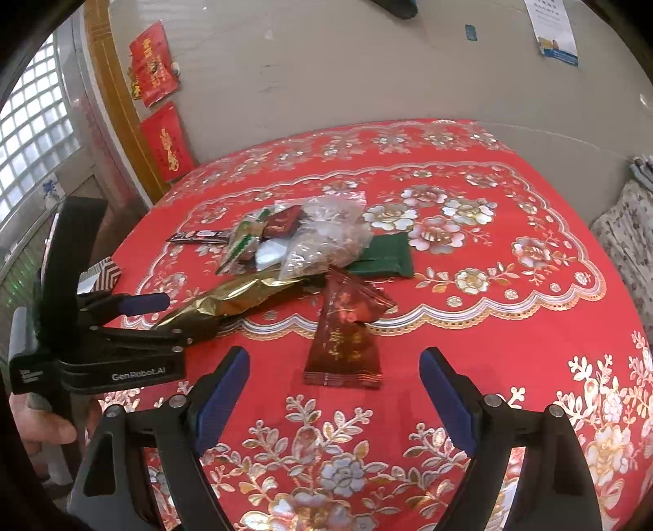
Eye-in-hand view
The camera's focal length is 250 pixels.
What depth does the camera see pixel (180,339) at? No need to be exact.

Its depth is about 14 cm.

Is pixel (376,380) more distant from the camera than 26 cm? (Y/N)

N.

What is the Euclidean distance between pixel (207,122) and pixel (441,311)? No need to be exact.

It's about 78 cm.

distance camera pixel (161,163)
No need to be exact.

65 cm, roughly.

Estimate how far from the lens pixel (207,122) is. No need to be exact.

Around 57 cm.

